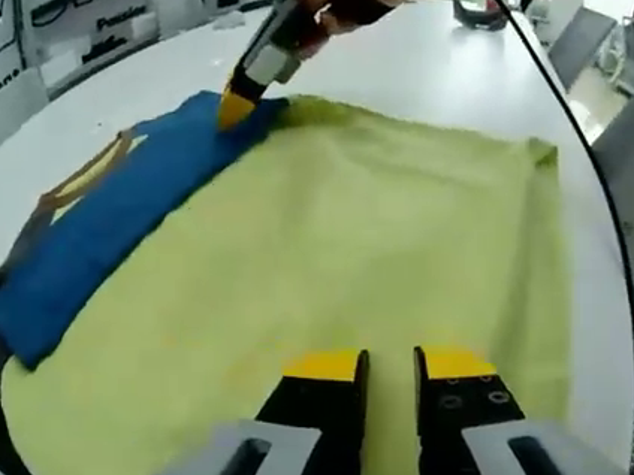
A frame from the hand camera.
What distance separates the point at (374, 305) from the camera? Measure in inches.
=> Approximately 5.5 in.
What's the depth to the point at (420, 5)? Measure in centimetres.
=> Close to 100.1 cm.
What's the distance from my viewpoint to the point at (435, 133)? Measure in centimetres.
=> It's 23.9 cm away.
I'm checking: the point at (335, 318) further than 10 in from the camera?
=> No
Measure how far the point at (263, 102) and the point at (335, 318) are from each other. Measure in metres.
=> approx 0.228 m
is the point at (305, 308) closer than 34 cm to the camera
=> Yes
